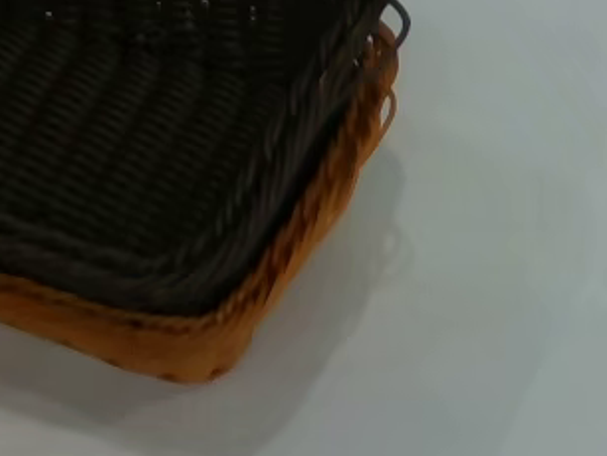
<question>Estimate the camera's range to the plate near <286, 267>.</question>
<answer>The camera can't see the plate from here.</answer>
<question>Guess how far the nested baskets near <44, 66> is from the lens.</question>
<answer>64.0 cm</answer>
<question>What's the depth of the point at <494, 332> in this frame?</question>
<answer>55.0 cm</answer>
